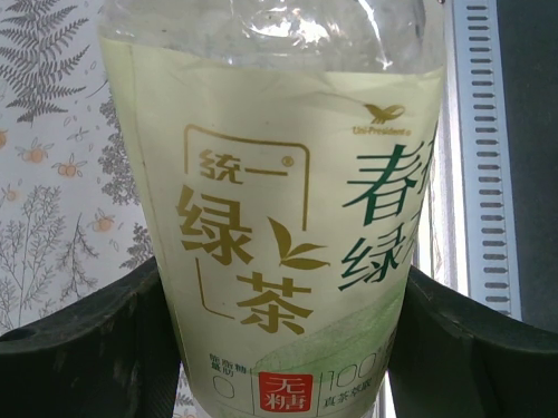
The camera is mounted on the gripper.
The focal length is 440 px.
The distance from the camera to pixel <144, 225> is 0.38 m.
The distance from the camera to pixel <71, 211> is 0.39 m.
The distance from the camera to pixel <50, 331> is 0.08 m.
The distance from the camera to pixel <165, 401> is 0.12 m.
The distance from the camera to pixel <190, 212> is 0.07 m.
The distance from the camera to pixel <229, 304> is 0.08 m.
